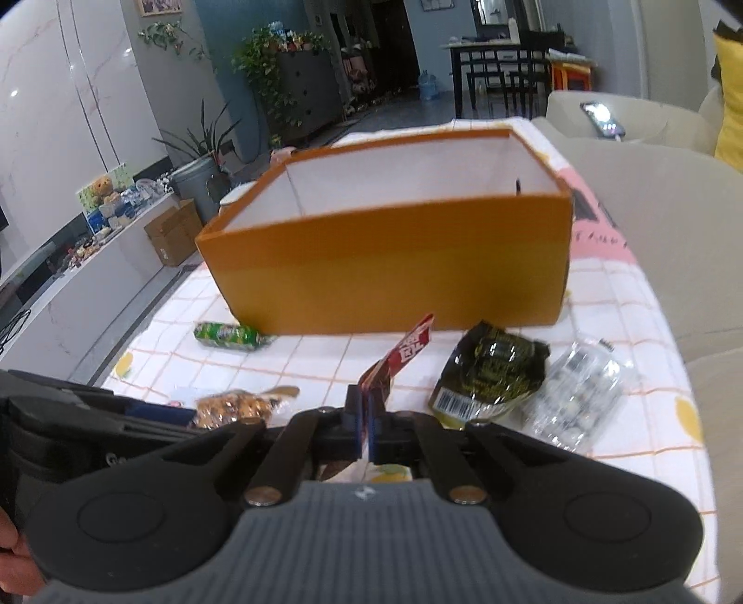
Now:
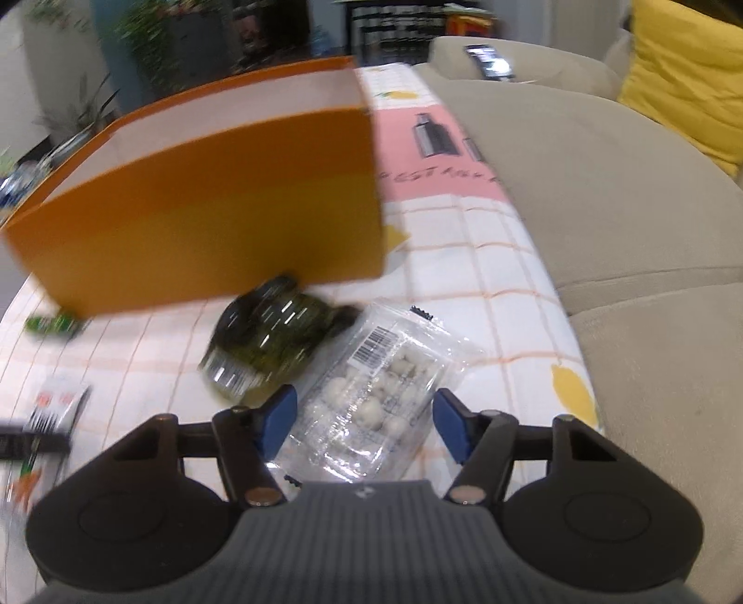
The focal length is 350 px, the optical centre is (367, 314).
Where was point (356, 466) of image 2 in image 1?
hidden
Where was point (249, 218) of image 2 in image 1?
[471, 269]
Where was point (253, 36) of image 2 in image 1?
[362, 77]
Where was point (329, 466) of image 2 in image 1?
hidden
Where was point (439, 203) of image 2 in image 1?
[589, 265]
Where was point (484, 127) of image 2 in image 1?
[611, 192]
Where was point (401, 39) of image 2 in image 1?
[507, 85]
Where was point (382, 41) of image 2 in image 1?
[488, 86]
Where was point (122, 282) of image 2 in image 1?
[332, 307]
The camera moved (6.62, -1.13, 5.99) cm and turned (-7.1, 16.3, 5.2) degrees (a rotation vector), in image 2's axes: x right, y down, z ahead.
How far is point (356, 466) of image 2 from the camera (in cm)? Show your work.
Match in image 1: hidden, so can't triangulate
Depth by eye ≈ 13.0 cm
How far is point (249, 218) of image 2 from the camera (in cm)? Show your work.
Match in image 1: (471, 269)
Lens distortion: too large to triangulate
Depth by eye ≈ 18.3 cm
